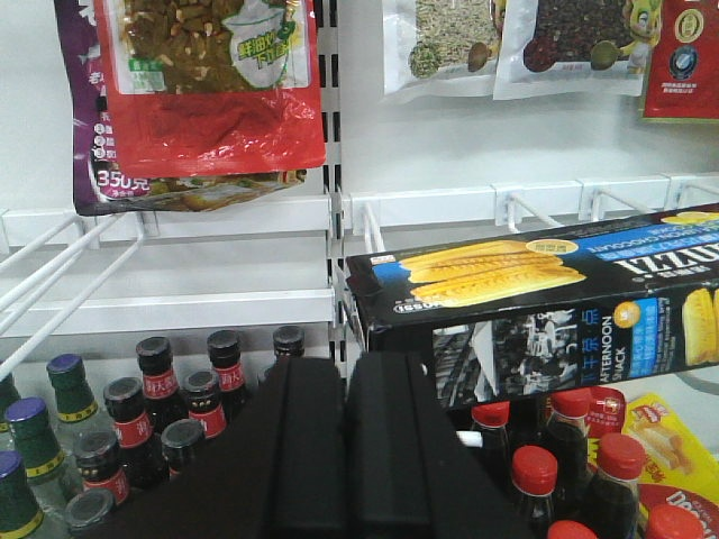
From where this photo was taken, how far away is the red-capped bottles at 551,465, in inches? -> 15.7
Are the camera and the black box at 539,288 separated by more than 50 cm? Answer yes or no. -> no
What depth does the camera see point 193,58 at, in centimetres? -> 37.8
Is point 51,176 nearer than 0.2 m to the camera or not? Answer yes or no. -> no
